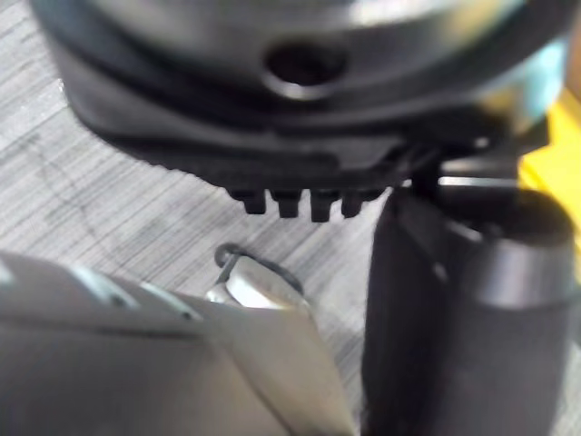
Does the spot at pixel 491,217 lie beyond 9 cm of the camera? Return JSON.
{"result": false}

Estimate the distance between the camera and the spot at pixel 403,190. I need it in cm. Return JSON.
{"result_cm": 5.4}

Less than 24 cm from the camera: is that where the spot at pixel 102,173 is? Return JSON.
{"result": false}

